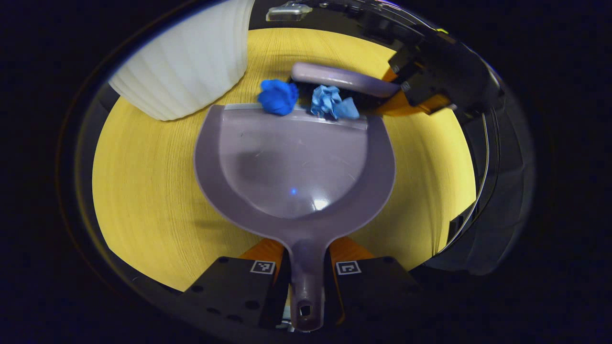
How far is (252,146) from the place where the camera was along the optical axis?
0.525 feet

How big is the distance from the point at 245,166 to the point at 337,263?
136 millimetres

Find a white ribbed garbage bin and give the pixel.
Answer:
(183, 62)

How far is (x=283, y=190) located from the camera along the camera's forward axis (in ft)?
0.52

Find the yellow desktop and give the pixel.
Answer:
(143, 191)

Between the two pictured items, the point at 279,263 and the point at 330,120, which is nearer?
the point at 279,263

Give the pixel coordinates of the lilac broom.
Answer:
(342,80)

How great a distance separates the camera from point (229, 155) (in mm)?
154

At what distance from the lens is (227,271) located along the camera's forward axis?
0.06m

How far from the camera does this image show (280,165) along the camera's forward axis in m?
0.16

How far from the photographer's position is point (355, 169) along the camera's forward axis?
173 millimetres

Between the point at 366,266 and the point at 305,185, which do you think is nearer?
the point at 366,266

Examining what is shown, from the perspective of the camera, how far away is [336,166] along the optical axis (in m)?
0.17

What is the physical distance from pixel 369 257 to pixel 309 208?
0.09m

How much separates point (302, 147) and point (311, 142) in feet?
0.04

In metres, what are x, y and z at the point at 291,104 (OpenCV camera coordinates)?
(-0.015, -0.088, 0.152)

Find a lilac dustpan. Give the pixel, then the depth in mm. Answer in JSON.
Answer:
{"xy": [292, 167], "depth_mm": 165}

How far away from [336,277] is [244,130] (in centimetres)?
17.6

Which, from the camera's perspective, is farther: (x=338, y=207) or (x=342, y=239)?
(x=338, y=207)

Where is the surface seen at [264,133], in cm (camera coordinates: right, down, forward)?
(-4.7, -5.3, 16.3)

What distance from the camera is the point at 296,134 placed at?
0.553 feet
